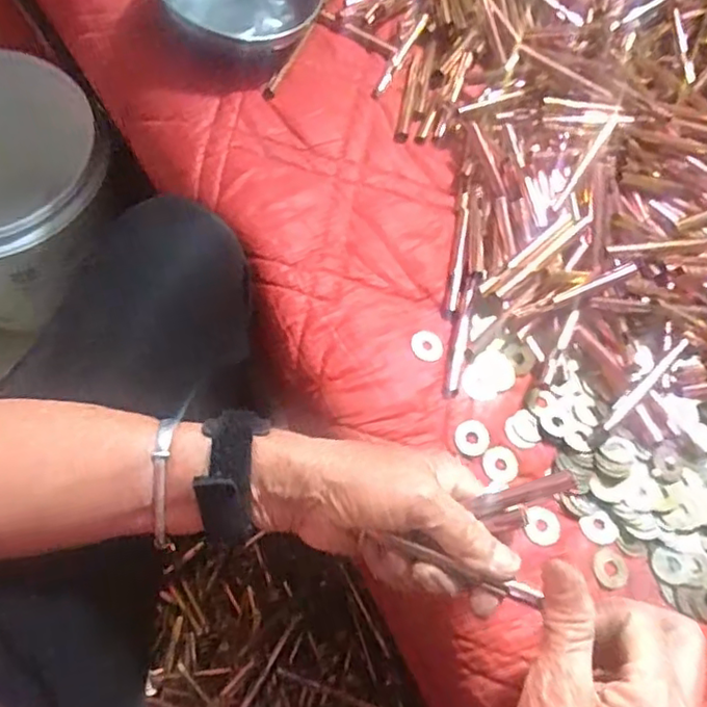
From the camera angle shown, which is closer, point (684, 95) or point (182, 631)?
point (684, 95)

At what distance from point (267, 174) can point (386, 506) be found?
0.280 m

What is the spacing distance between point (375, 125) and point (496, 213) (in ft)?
0.418

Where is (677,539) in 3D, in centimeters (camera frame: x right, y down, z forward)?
(19.6, 11.1, 42.4)

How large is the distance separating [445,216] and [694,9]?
0.976ft

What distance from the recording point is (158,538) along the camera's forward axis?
1.180 feet

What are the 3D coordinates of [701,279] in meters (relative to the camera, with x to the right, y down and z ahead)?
(0.245, -0.054, 0.479)

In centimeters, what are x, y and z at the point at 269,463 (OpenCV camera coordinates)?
(-4.4, 5.6, 33.7)

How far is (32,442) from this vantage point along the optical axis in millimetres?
323

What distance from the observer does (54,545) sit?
1.145 feet

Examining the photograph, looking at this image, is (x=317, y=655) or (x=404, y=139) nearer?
(x=404, y=139)

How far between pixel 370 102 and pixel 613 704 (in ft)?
1.454

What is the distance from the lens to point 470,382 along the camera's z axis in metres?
0.449

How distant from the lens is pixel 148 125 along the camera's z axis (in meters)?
0.525

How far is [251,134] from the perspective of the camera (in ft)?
1.642

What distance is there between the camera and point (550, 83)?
51.8cm

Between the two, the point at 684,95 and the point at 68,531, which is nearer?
the point at 68,531

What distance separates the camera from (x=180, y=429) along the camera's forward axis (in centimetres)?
34.7

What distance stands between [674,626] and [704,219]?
30.5 centimetres

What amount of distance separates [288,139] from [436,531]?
32.6 centimetres

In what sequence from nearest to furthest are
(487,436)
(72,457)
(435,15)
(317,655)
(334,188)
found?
(72,457) → (487,436) → (334,188) → (435,15) → (317,655)

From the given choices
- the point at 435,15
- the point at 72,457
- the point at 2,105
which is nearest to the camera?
the point at 72,457

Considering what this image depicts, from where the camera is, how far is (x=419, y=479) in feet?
1.092
